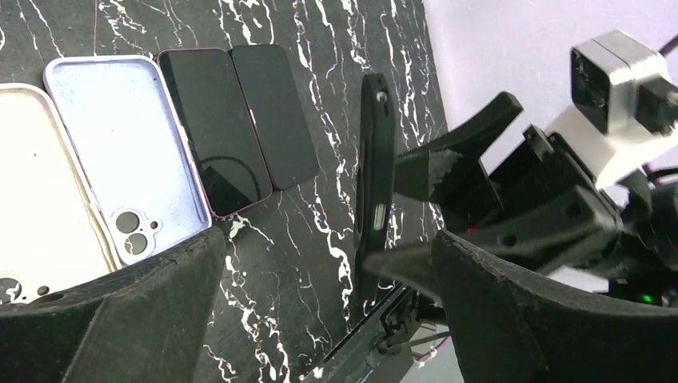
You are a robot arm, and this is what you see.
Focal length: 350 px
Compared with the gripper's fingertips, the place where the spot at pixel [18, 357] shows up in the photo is lower.
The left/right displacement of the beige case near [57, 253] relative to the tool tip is 0.178 m to the left.
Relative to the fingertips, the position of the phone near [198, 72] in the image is higher.
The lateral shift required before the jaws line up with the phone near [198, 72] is 0.114 m to the left.
